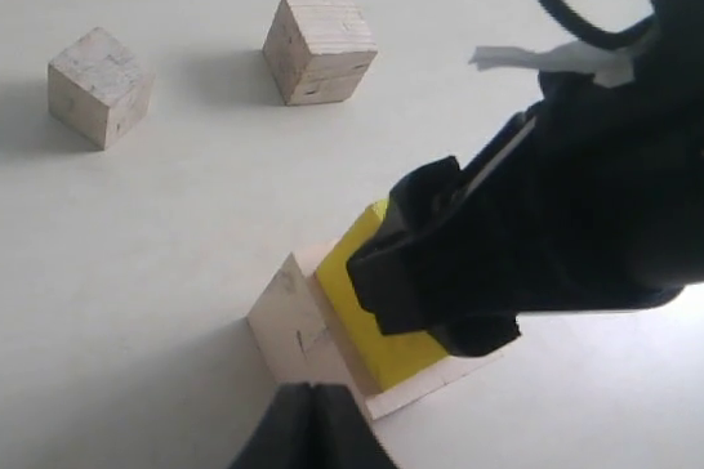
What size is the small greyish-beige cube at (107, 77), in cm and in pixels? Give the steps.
Actual span ≈ 5.4 cm
Opposite edges: (64, 122), (132, 53)
Apparent span = √((132 - 64)² + (122 - 53)²) = 97 px
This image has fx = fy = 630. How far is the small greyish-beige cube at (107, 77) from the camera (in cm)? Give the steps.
Depth = focal length · actual span / apparent span = 630 · 5.4 / 97 = 35.1 cm
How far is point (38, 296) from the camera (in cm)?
31.2
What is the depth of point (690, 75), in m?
0.135
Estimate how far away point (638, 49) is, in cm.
14.3
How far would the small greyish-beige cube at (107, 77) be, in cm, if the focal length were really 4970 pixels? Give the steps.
Depth = focal length · actual span / apparent span = 4970 · 5.4 / 97 = 276.7 cm
